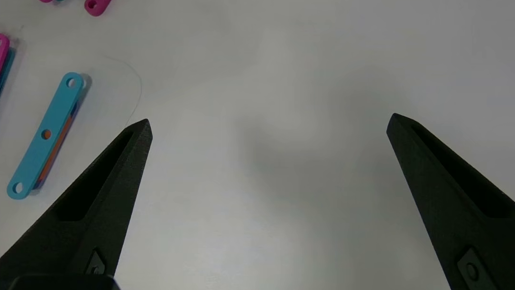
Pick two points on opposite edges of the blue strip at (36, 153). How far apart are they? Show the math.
Actual size ≈ 11.8 cm
Edges: (14, 198), (78, 74)
Size in pixels = √((78 − 14)² + (198 − 74)²) = 140 px
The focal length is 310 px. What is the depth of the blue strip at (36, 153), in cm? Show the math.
Depth = focal length × actual size / size in pixels = 310 × 11.8 / 140 = 26.1 cm
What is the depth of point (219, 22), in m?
0.28
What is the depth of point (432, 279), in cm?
22.5
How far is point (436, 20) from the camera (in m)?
0.26
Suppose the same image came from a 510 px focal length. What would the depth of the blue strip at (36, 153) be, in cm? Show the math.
Depth = focal length × actual size / size in pixels = 510 × 11.8 / 140 = 43.0 cm
